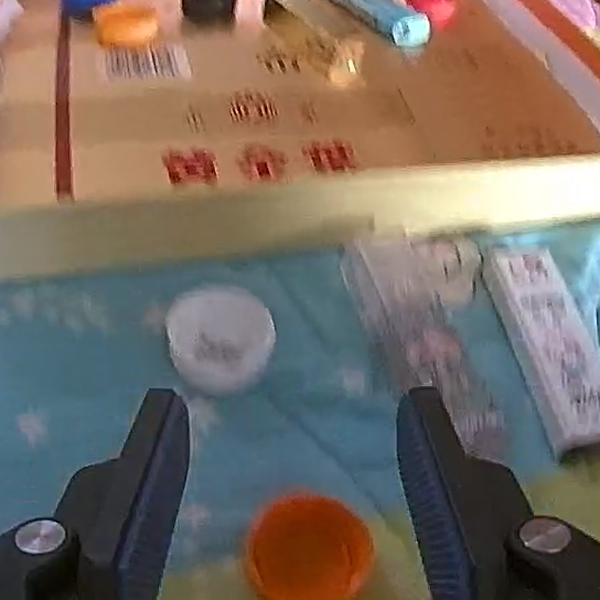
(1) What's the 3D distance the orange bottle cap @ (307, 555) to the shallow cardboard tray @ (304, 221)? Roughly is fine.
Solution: 11 centimeters
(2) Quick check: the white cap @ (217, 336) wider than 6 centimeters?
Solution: nope
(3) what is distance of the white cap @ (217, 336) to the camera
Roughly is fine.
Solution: 19 centimeters
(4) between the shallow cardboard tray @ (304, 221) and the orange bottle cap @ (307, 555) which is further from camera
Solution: the shallow cardboard tray
